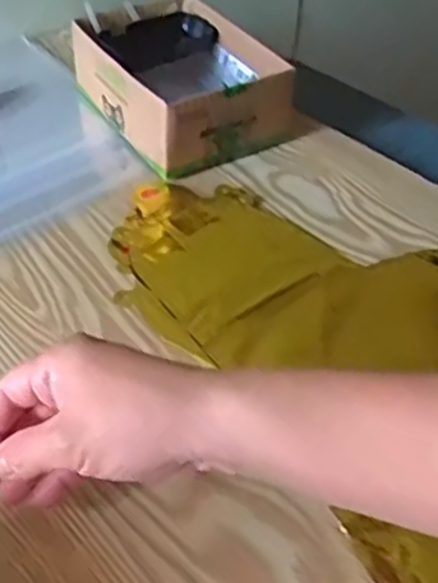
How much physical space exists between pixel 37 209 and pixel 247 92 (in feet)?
0.62

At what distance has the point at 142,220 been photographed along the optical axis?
58.2cm

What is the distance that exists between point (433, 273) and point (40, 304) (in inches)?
10.87

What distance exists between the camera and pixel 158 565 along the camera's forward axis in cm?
38.7

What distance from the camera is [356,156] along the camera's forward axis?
661 millimetres

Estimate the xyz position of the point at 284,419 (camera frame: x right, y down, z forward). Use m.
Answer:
(0.025, 0.050, 0.308)

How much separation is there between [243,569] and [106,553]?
6.9cm

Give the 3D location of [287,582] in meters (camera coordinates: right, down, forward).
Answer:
(0.033, 0.142, 0.385)

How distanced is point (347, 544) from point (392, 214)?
28.6 centimetres

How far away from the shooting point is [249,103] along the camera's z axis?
0.61 meters

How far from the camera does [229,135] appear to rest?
24.83 inches

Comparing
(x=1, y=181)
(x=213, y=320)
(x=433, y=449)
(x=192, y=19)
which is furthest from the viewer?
(x=192, y=19)

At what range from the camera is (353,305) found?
1.703 feet

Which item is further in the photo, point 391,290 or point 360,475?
point 391,290

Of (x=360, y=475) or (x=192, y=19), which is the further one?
(x=192, y=19)

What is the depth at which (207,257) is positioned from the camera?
549 millimetres

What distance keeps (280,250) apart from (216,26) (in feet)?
0.87

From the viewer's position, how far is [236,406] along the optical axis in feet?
1.02

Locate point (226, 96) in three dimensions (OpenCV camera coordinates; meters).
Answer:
(0.006, -0.151, 0.593)

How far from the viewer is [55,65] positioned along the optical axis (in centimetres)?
77.8

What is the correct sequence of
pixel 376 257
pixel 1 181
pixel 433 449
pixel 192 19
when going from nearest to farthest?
pixel 433 449
pixel 376 257
pixel 1 181
pixel 192 19

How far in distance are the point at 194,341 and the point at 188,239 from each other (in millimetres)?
95

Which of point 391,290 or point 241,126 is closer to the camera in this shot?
point 391,290
